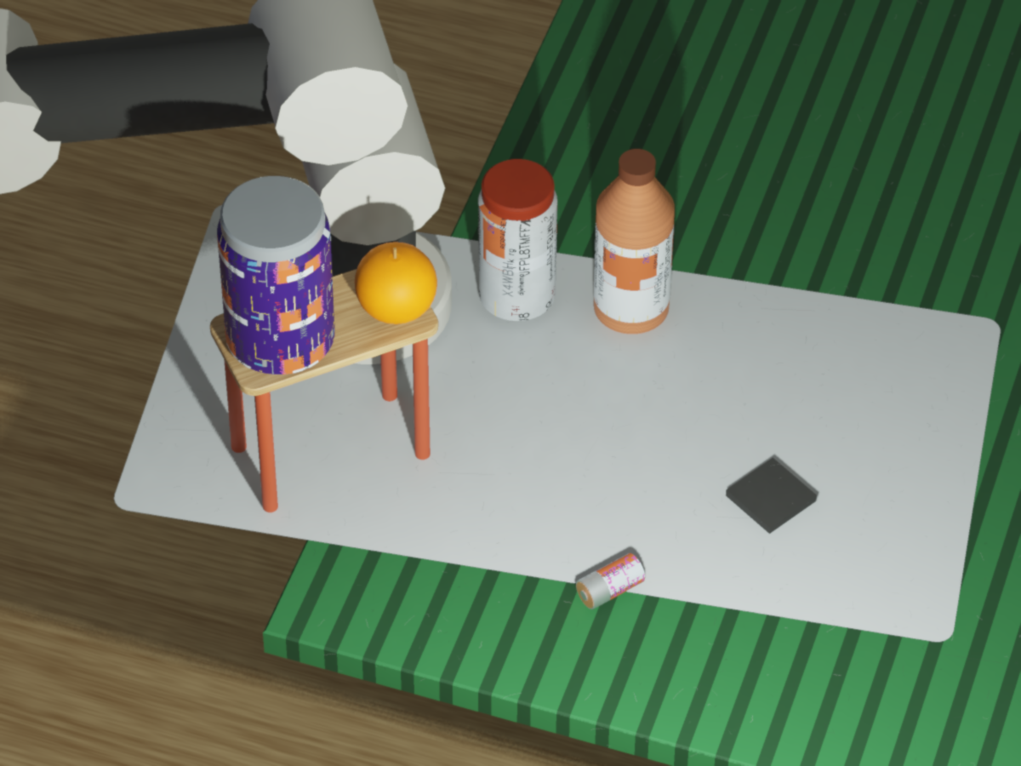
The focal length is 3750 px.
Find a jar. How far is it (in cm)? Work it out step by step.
Pixel: (276, 275)
Endpoints: (270, 176), (281, 374)
Size in the image = sqrt((281 - 270)**2 + (374 - 176)**2) = 198 px
Actual size ~ 16.0 cm
Depth = focal length * actual size / size in the image = 3750 * 16.0 / 198 = 303.0 cm
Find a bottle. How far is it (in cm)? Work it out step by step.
Pixel: (633, 248)
Endpoints: (595, 239), (672, 243)
Size in the image = sqrt((672 - 595)**2 + (243 - 239)**2) = 77 px
Actual size ~ 6.4 cm
Depth = focal length * actual size / size in the image = 3750 * 6.4 / 77 = 311.7 cm
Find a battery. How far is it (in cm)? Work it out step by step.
Pixel: (610, 580)
Endpoints: (580, 597), (641, 564)
Size in the image = sqrt((641 - 580)**2 + (597 - 564)**2) = 69 px
Actual size ~ 5.5 cm
Depth = focal length * actual size / size in the image = 3750 * 5.5 / 69 = 298.9 cm
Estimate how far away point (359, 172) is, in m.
2.99
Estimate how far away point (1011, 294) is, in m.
3.21
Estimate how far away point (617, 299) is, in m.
3.15
